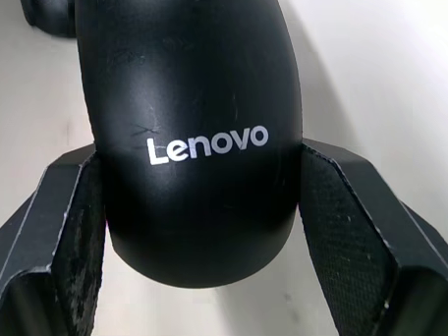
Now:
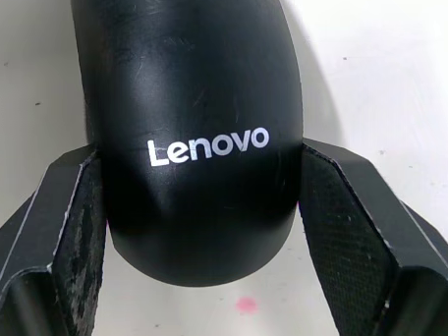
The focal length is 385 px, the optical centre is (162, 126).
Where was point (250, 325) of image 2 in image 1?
hidden
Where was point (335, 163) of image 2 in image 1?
on the gripper
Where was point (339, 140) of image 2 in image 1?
out of view
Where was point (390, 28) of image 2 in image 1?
out of view
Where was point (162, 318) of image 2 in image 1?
[43, 87]
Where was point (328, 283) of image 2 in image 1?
on the gripper
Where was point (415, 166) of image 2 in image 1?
hidden
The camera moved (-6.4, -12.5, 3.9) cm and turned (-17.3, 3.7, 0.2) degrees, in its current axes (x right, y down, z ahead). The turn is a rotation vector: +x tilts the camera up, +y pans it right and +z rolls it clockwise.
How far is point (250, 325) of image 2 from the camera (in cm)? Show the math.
In image 1: hidden, so can't triangulate
Depth by eye: about 11.6 cm
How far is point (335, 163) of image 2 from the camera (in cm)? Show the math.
In image 1: it moves with the camera, so can't triangulate
Depth by eye: about 7.4 cm
